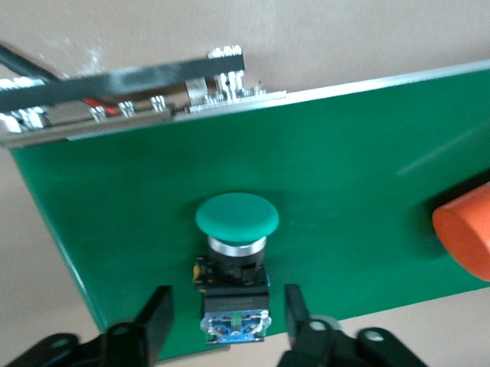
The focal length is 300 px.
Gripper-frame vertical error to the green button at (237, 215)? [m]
up: 0.05 metres
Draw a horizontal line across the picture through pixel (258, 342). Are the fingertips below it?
no
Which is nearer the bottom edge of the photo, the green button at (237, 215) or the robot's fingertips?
the robot's fingertips
